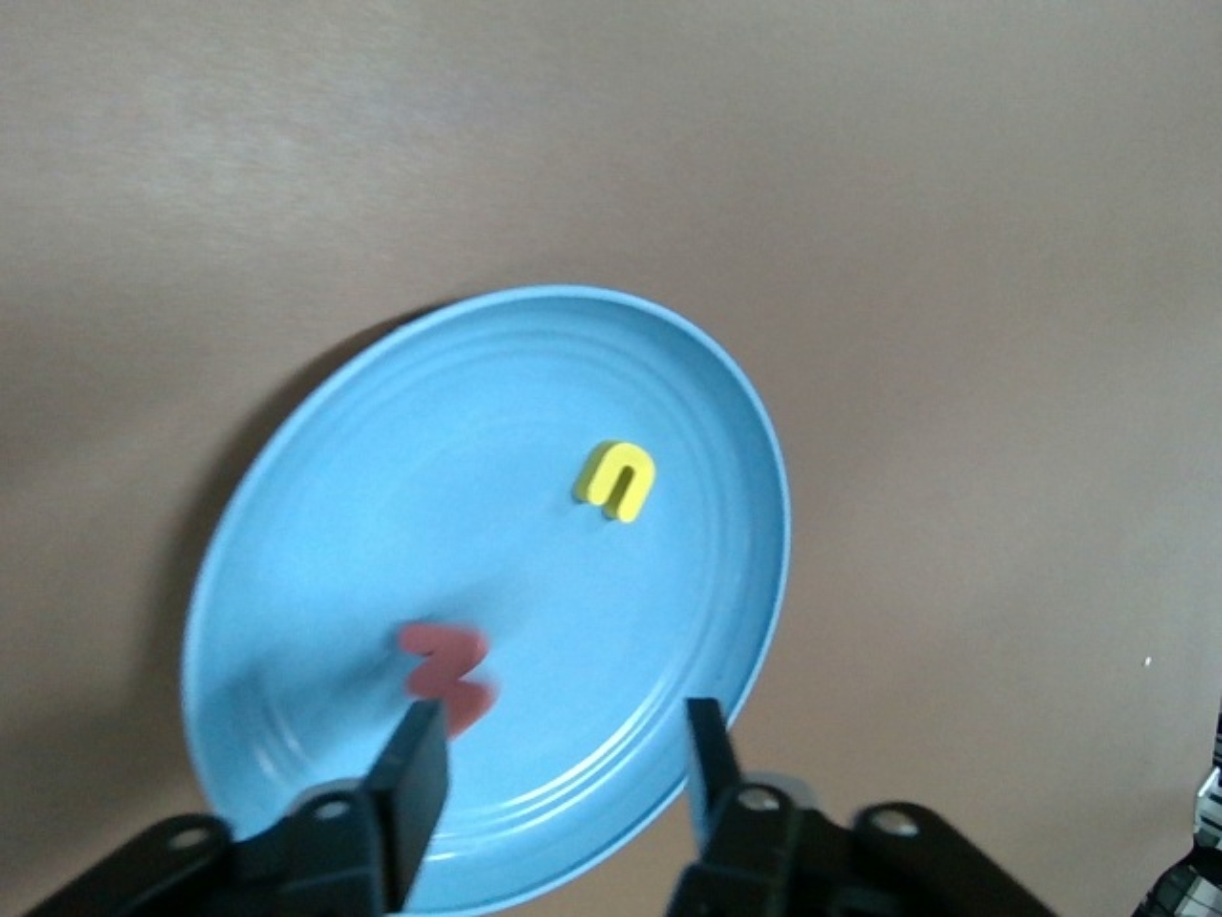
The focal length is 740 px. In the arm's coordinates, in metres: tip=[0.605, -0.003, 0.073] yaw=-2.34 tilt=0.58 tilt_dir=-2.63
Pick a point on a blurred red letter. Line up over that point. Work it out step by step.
Blurred red letter: pixel (443, 669)
Going straight down, the gripper lands at: (447, 605)
Error right in the image ~ -0.006 m
Error up in the image ~ -0.015 m
Image right, in the arm's axes = (cos(yaw), sin(yaw)) = (cos(-2.34), sin(-2.34)) = (-0.696, -0.718)
Image up, in the arm's axes = (-sin(yaw), cos(yaw)) = (0.718, -0.696)
Move = error right * image right + error up * image up = -0.006 * (-0.696, -0.718) + (-0.015) * (0.718, -0.696) = (-0.007, 0.015) m
New position = tip + move = (0.605, -0.003) + (-0.007, 0.015) = (0.598, 0.012) m
Length of the move = sqrt((-0.007)**2 + 0.015**2) = 0.017 m
Lined up before the move (within 0.02 m)? 0.017 < 0.02, so yes
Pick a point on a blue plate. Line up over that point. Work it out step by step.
Blue plate: pixel (327, 575)
Going straight down, the gripper lands at: (447, 605)
Error right in the image ~ -0.034 m
Error up in the image ~ 0.019 m
Image right, in the arm's axes = (cos(yaw), sin(yaw)) = (cos(-2.34), sin(-2.34)) = (-0.696, -0.718)
Image up, in the arm's axes = (-sin(yaw), cos(yaw)) = (0.718, -0.696)
Move = error right * image right + error up * image up = -0.034 * (-0.696, -0.718) + 0.019 * (0.718, -0.696) = (0.037, 0.011) m
New position = tip + move = (0.605, -0.003) + (0.037, 0.011) = (0.642, 0.008) m
Length of the move = sqrt(0.037**2 + 0.011**2) = 0.039 m
Lined up before the move (within 0.02 m)? 0.039 >= 0.02, so no
